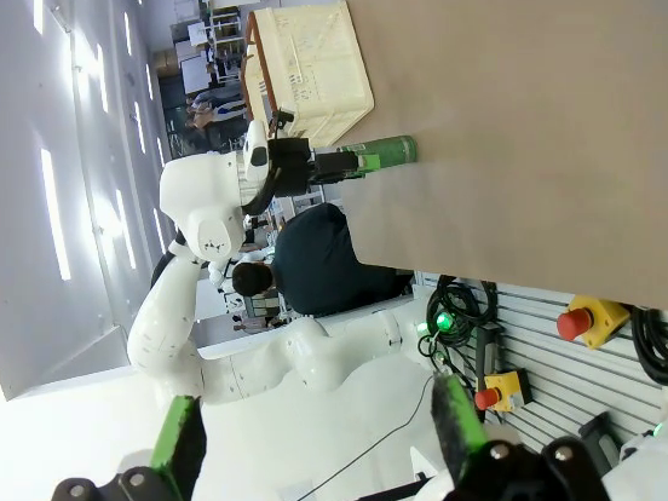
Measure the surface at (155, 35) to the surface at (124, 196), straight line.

2.76 meters.

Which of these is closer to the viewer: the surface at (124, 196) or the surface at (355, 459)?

The surface at (355, 459).

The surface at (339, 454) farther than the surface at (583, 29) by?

1.53 meters.

